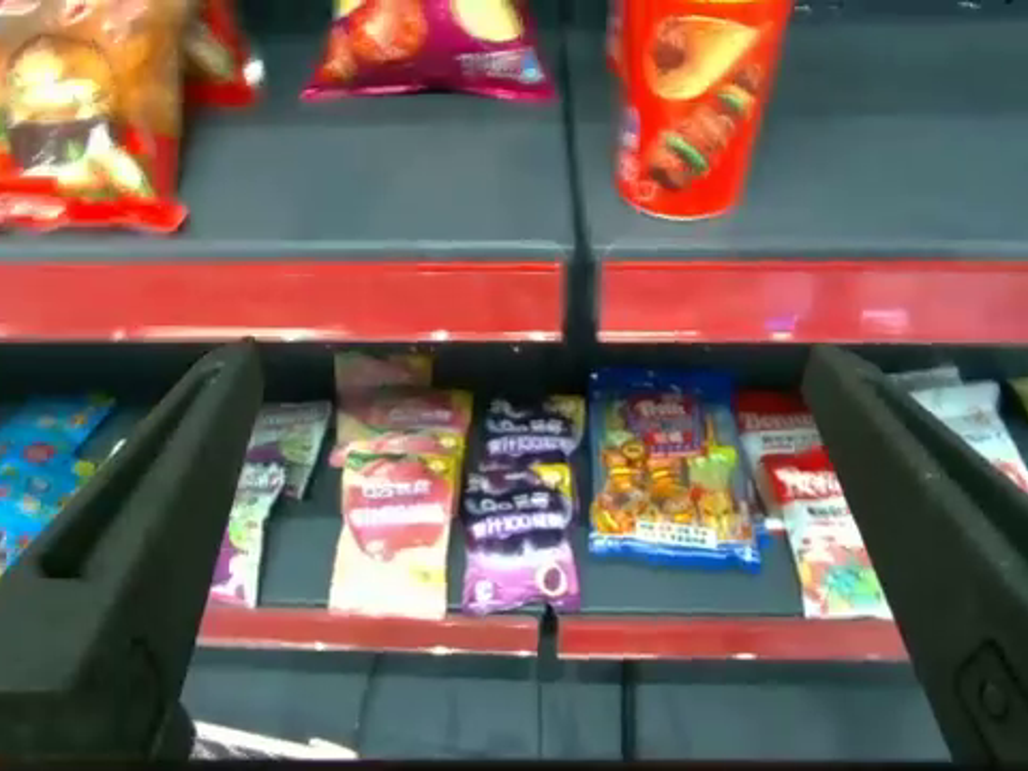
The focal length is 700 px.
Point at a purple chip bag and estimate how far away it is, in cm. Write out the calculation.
Pixel: (407, 43)
Opposite edges: (326, 50), (536, 50)
Span in pixels = 536 - 326 = 210 px
Actual span ≈ 13.7 cm
Depth = focal length × actual span / span in pixels = 700 × 13.7 / 210 = 45.7 cm
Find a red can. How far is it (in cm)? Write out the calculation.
Pixel: (703, 43)
Opposite edges: (625, 108), (764, 110)
Span in pixels = √((764 - 625)² + (110 - 108)²) = 139 px
Actual span ≈ 6.5 cm
Depth = focal length × actual span / span in pixels = 700 × 6.5 / 139 = 32.7 cm
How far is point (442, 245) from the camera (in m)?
0.345
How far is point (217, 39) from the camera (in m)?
0.459
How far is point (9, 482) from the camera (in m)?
0.768
